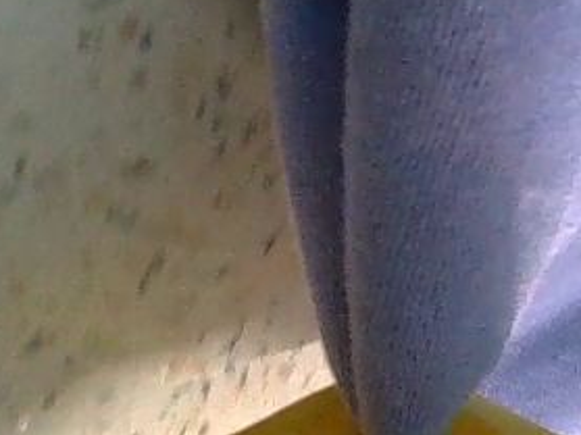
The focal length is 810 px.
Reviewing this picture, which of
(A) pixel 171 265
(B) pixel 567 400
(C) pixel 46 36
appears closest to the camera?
(C) pixel 46 36

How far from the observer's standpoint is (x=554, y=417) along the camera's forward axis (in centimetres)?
13.9

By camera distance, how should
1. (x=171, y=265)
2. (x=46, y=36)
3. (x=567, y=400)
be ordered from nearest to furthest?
(x=46, y=36) < (x=171, y=265) < (x=567, y=400)

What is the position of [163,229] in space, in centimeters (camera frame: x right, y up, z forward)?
(-1.4, -0.1, 9.1)

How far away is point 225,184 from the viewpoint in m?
0.093

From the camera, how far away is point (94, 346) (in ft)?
0.303

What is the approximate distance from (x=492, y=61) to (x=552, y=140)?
14 mm

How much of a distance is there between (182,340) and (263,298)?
12 millimetres

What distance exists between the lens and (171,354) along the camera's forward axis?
102mm

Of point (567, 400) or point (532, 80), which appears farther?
point (567, 400)

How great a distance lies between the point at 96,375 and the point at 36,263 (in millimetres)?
19

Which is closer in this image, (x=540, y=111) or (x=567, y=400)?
(x=540, y=111)

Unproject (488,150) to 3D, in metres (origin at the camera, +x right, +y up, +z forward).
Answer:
(0.019, 0.006, 0.076)

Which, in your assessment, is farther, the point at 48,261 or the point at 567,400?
the point at 567,400

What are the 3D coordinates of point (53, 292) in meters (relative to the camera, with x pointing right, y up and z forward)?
(-0.023, -0.007, 0.085)

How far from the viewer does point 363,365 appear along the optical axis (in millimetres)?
83

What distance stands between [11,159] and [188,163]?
20 millimetres

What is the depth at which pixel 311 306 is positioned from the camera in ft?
0.383

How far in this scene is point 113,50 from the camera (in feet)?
0.247

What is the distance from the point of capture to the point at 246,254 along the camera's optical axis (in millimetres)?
102

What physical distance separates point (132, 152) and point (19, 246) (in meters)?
0.014

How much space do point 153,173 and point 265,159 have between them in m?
0.015

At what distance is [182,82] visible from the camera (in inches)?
3.24
